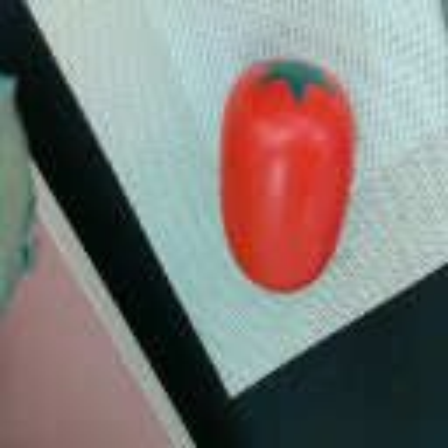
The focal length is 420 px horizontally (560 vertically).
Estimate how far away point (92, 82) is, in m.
0.170
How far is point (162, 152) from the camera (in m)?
0.178
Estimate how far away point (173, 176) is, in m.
0.181
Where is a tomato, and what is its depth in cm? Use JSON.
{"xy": [288, 173], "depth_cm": 13.2}
